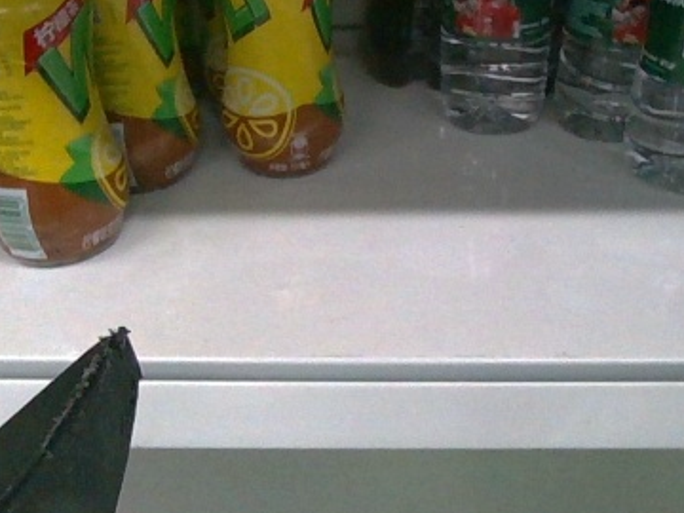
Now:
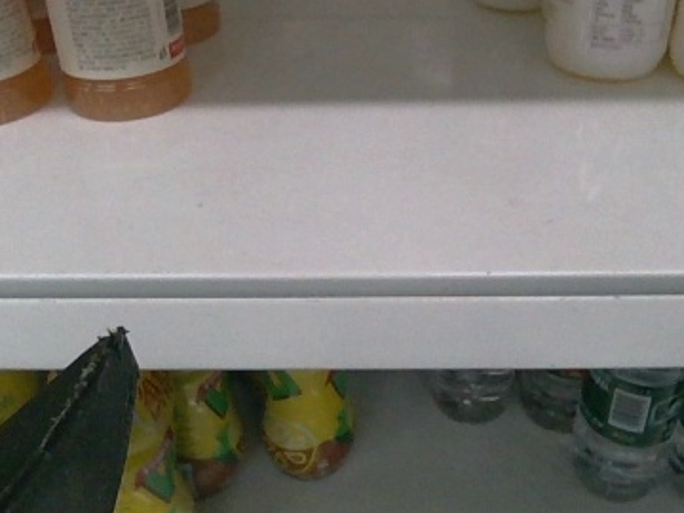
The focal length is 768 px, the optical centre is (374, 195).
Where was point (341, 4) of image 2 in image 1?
out of view
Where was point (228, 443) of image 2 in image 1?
[176, 111]
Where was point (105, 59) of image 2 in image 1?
out of view
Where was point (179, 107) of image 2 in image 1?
out of view
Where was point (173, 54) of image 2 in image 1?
out of view
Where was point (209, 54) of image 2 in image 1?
out of view
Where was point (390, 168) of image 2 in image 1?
out of view
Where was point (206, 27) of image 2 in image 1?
out of view
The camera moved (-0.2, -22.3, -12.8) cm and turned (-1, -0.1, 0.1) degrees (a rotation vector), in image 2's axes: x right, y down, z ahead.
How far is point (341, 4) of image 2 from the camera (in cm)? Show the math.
Same point in image 1: out of view, so can't triangulate
Depth ≈ 54.1 cm
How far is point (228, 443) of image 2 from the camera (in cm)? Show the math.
Same point in image 1: (176, 111)
Lens distortion: small
With the camera's turn undone = (176, 111) rotated by (1, 0.1, -0.1) degrees = (177, 98)
Shift in y = 98 - 443 = -345 px
Pixels from centre = 98 - 195 = -97 px
Depth = (focal length * move down - pixels from centre * move ahead) / shift = (768 * (-22.3) - (-97) * (-12.8)) / (-345) = (-17126.4 - 1241.6) / (-345) = -18368 / (-345) = 53.2 cm
